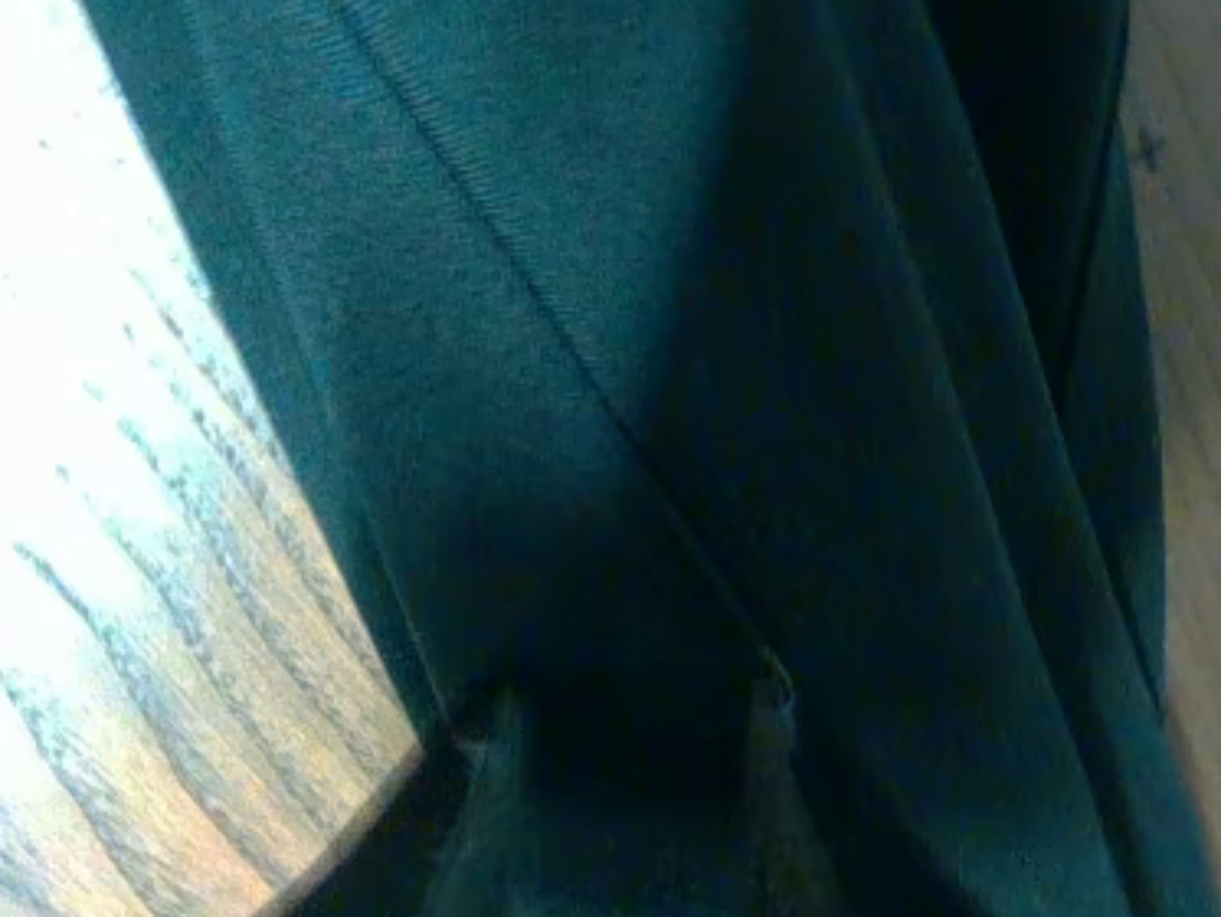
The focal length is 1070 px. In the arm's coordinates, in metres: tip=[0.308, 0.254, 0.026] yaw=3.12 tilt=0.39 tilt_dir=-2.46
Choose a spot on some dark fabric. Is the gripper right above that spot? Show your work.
Dark fabric: at (649, 96)
Where the gripper would land: (543, 599)
Offset right in the picture ≈ 0.011 m
Offset up in the picture ≈ 0.059 m
Picture right, in the arm's axes = (cos(yaw), sin(yaw)) = (cos(3.12), sin(3.12)) = (-1.000, 0.022)
Picture up, in the arm's axes = (-sin(yaw), cos(yaw)) = (-0.022, -1.000)
Move = offset right × picture right + offset up × picture up = 0.011 × (-1.000, 0.022) + 0.059 × (-0.022, -1.000) = (-0.012, -0.059) m
Target = tip + move = (0.308, 0.254) + (-0.012, -0.059) = (0.296, 0.195) m
Distance to move = √((-0.012)² + (-0.059)²) = 0.060 m
Lined up (within 0.02 m)? 0.060 ≥ 0.02, so no
